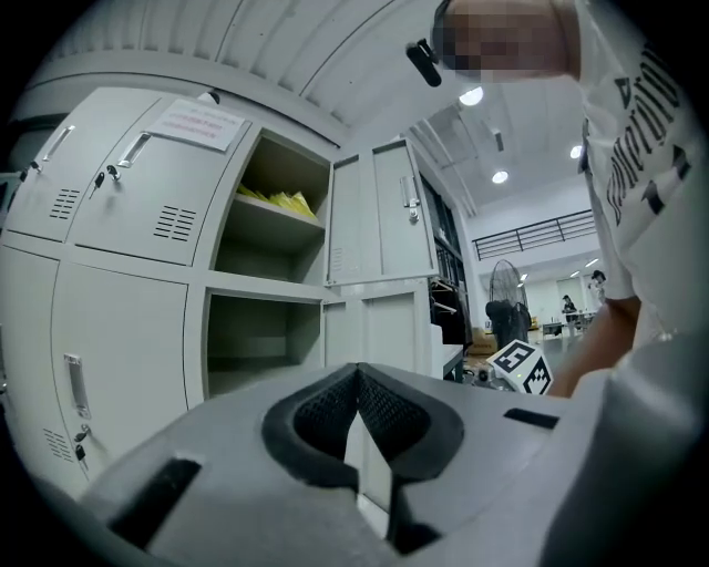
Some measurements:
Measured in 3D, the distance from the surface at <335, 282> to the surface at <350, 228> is fourteen centimetres.
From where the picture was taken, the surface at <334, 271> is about forty-one centimetres away.
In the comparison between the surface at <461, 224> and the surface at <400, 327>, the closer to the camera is the surface at <400, 327>.
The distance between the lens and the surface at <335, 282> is thirty-nine centimetres.
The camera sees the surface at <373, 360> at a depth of thirty-one centimetres.
